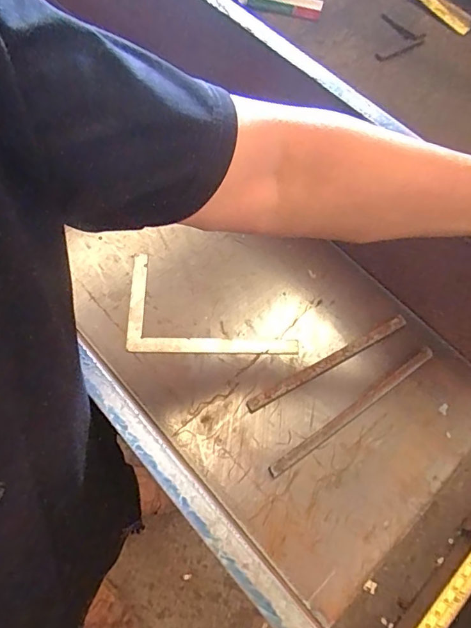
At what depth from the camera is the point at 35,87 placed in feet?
0.69

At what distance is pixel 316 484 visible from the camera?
56.1cm

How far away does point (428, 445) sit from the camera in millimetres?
589

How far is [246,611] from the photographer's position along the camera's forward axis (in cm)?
122.0

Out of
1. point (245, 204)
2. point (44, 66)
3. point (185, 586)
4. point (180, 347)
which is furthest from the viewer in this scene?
point (185, 586)

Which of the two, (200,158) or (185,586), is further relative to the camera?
(185,586)

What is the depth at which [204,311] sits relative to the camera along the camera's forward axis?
2.088 ft

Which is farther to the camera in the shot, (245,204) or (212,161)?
(245,204)

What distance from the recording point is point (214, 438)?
1.887 ft

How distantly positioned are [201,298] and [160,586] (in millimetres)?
955

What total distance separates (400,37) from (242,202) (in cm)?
222.7

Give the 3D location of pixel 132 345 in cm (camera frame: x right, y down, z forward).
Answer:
(-13.7, 4.2, 61.3)

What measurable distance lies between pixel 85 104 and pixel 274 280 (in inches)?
17.87

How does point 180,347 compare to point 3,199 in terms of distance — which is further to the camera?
point 180,347

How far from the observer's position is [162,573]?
125.0 cm

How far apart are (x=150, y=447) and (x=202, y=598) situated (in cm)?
109.1

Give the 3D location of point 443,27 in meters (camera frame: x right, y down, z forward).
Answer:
(0.942, -1.298, 2.034)

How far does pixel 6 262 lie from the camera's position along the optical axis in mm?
232

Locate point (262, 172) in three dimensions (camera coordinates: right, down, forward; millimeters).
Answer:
(19, -97, 313)

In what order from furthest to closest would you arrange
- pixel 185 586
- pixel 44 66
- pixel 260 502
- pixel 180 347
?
pixel 185 586 > pixel 180 347 > pixel 260 502 > pixel 44 66

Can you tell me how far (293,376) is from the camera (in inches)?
23.90

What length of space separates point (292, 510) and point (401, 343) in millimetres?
255

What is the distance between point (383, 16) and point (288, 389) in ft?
7.11
